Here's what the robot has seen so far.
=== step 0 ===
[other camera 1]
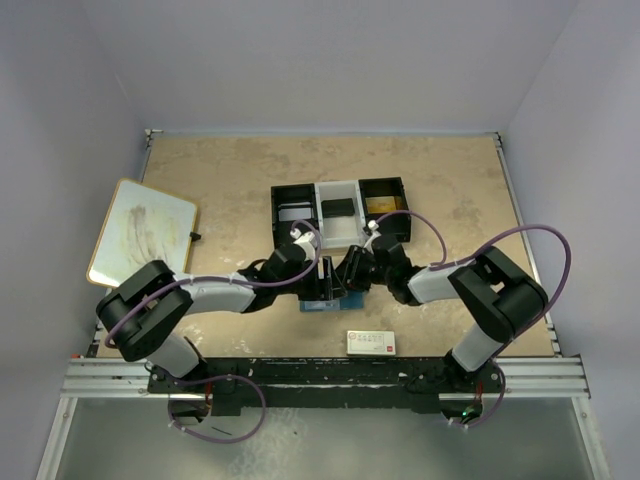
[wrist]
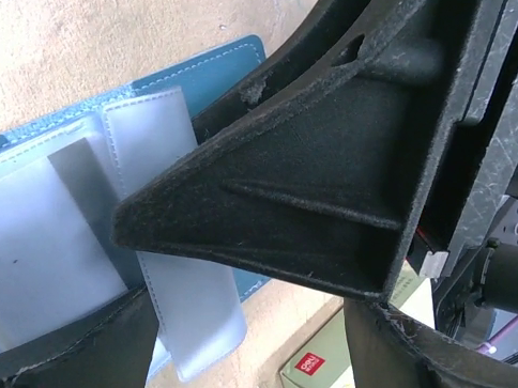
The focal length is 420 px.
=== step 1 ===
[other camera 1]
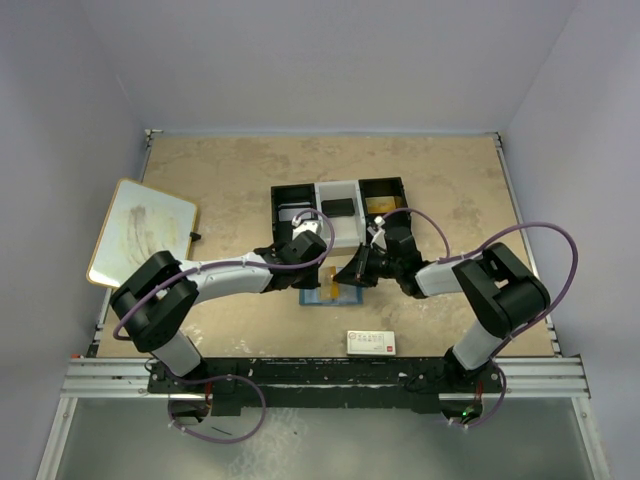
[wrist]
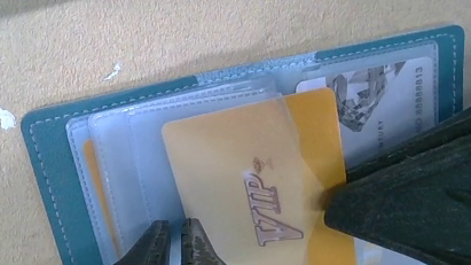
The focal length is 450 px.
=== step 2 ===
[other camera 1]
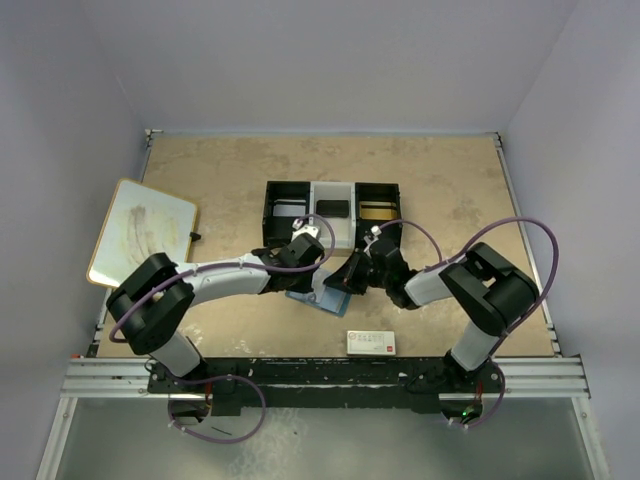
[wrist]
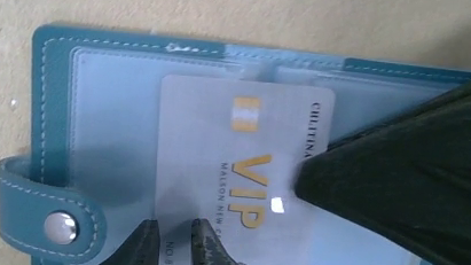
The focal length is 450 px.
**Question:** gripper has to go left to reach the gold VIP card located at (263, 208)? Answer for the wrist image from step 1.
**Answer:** no

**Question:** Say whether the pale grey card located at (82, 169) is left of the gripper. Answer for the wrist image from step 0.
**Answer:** yes

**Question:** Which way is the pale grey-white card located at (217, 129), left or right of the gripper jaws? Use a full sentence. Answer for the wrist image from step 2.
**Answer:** The lateral correction needed for the pale grey-white card located at (217, 129) is to the right.

